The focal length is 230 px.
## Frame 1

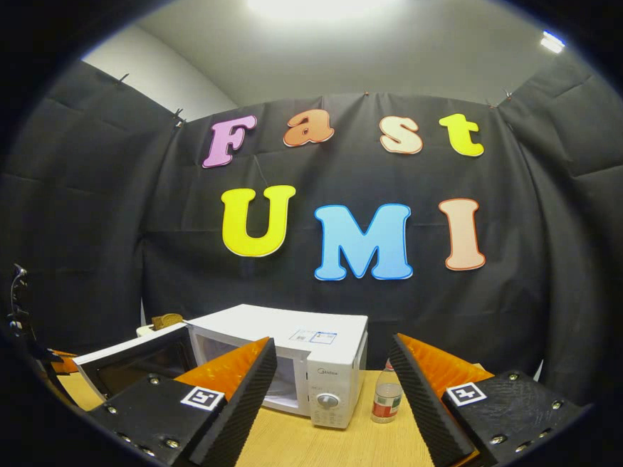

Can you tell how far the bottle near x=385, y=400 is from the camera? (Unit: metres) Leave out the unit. 0.312
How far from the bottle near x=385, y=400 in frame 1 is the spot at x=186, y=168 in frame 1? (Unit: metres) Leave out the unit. 1.255
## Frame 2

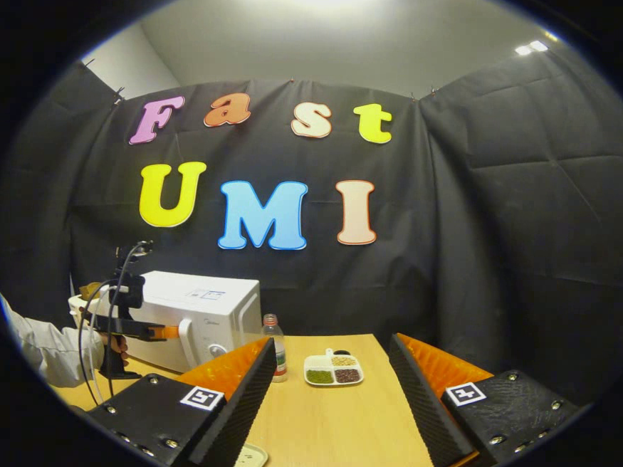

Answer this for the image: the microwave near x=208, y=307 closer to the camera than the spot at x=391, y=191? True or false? True.
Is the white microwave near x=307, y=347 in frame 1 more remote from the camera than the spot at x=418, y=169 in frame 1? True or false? False.
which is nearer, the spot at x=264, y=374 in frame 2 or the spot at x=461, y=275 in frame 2 spot at x=264, y=374 in frame 2
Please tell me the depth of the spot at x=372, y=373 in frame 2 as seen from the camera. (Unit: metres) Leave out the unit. 0.494
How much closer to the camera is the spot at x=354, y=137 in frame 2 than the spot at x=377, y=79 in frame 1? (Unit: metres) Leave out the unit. 0.704
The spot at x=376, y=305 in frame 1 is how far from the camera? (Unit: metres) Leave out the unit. 0.738
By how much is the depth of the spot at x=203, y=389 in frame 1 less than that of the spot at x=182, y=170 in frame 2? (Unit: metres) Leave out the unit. 0.759
